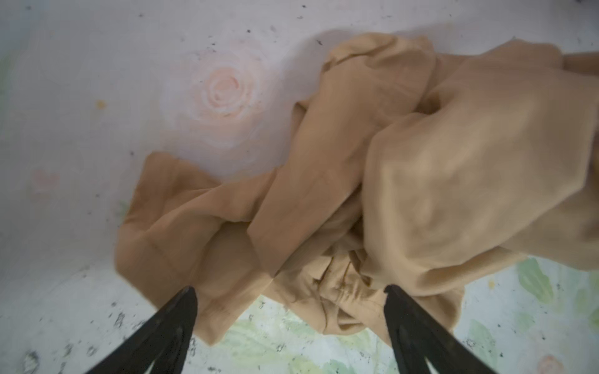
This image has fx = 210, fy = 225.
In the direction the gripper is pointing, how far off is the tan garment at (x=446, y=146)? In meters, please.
0.021
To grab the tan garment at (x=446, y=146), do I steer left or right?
right
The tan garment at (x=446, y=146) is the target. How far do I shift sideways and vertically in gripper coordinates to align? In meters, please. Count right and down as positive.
0.065, -0.061
